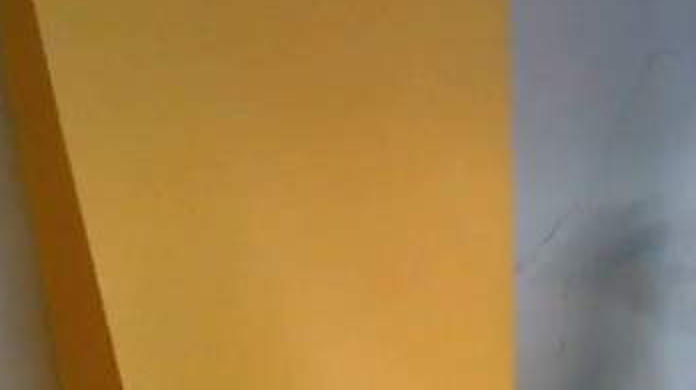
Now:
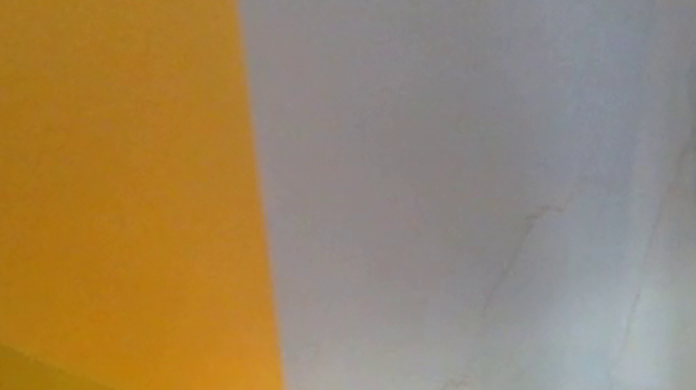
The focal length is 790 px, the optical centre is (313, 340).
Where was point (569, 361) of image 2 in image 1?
[668, 210]
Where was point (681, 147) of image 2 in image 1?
out of view
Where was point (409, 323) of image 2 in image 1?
[546, 142]
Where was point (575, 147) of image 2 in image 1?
out of view
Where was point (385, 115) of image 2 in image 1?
out of view
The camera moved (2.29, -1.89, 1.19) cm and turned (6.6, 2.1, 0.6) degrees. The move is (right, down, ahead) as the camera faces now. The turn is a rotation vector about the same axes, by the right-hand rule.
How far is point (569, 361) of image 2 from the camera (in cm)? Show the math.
Match in image 1: (668, 210)
Lens distortion: small
Corrected for the turn = (668, 210) rotated by (-6.6, -2.1, -0.6) degrees = (629, 300)
Disparity in y = 300 - 361 = -61 px
Pixels from centre = 300 - 340 = -40 px
Depth = (focal length · move down - pixels from centre · move ahead) / disparity = (790 · (-1.89) - (-40) · 1.19) / (-61) = (-1493.1 - (-47.6)) / (-61) = -1445.5 / (-61) = 23.7 cm
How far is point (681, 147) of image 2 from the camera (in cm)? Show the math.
Match in image 1: out of view, so can't triangulate
Depth by eye ≈ 29.2 cm
